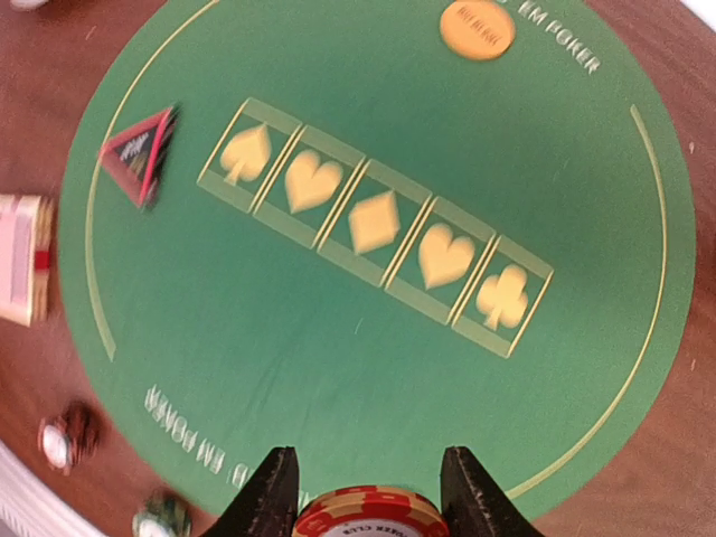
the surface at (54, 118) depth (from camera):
228 mm
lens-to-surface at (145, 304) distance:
225 mm
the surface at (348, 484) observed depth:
222 mm
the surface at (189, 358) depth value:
224 mm
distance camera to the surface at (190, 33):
221 mm
